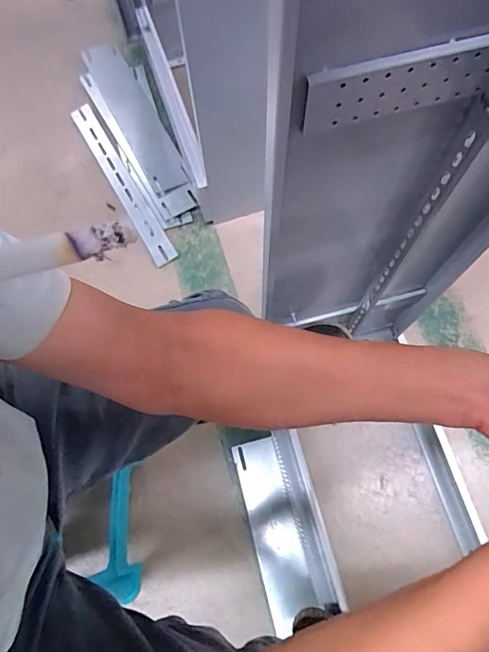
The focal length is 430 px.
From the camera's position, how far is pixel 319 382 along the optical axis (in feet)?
1.128

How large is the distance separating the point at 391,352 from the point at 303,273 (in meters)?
0.361

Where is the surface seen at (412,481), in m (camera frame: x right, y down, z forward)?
(0.410, 0.380, 1.058)

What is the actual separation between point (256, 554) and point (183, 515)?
195 mm

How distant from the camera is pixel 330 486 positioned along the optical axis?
1.057 meters

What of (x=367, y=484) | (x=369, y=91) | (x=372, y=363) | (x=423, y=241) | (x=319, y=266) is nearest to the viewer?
(x=372, y=363)

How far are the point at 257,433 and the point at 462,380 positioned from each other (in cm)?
82.9

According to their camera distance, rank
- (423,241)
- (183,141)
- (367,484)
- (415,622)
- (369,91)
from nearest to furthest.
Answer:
(415,622), (369,91), (423,241), (367,484), (183,141)

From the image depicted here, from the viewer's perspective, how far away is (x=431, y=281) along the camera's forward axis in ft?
2.918

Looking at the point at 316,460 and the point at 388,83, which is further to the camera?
the point at 316,460

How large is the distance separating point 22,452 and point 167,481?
0.792 m

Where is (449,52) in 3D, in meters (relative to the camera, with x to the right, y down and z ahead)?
(0.171, -0.229, 0.364)

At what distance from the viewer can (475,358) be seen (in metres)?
0.323

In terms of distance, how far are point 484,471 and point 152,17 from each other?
1.514 meters

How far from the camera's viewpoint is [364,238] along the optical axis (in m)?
0.667

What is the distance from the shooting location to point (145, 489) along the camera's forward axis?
107.4 centimetres

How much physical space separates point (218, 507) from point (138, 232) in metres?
0.797

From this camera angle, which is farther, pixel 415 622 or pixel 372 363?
pixel 372 363

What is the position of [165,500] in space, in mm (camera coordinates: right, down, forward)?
(-194, 429, 1065)

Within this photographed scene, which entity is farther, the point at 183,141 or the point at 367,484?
the point at 183,141

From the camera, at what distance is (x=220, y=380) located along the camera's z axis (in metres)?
0.355

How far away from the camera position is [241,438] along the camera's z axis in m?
1.093

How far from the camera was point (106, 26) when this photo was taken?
1558mm
